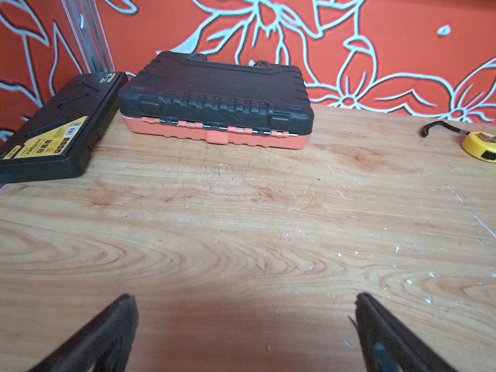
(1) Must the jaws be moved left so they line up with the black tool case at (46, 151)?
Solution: yes
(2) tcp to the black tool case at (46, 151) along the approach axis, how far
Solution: 0.171 m
